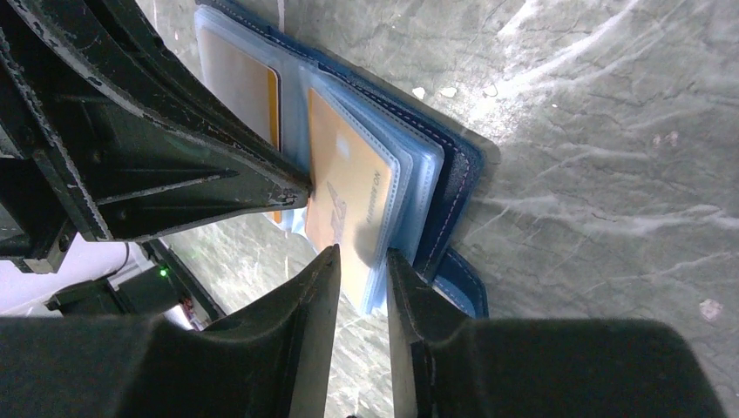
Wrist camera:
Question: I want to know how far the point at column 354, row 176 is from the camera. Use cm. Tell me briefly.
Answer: Around 13.8 cm.

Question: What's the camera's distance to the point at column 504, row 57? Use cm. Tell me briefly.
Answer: Roughly 9.6 cm.

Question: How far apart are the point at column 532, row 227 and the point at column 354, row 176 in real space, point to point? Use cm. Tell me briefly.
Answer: approx 6.3 cm

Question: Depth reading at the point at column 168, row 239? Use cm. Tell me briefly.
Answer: 48.5 cm.

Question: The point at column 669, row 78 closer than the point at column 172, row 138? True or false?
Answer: true

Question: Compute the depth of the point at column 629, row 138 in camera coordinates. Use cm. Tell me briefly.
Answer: Somewhere near 8.4 cm.

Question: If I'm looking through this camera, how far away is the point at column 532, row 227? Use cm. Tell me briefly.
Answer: Maybe 11.2 cm.

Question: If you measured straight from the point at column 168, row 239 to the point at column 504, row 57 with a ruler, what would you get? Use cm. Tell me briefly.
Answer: Close to 49.8 cm.

